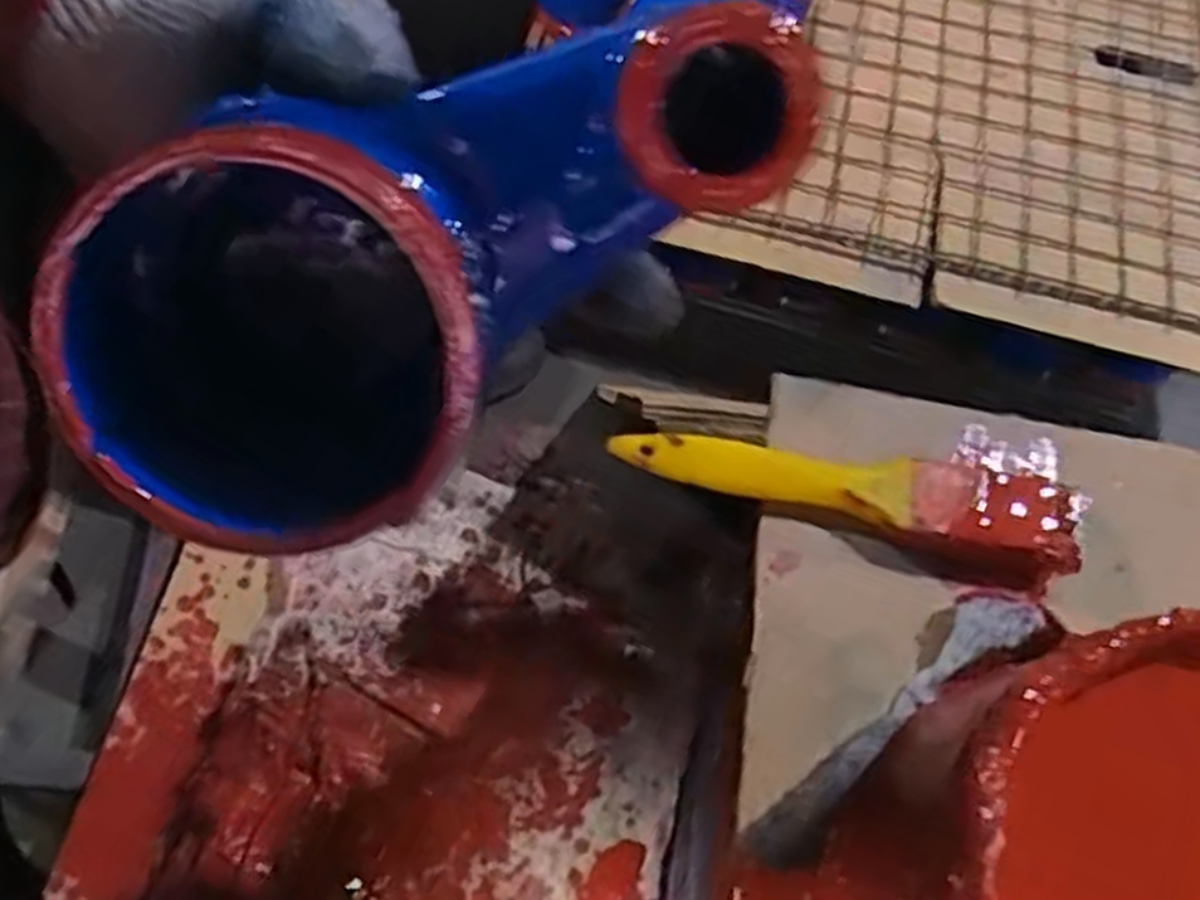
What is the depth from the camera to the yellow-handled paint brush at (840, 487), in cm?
39.3
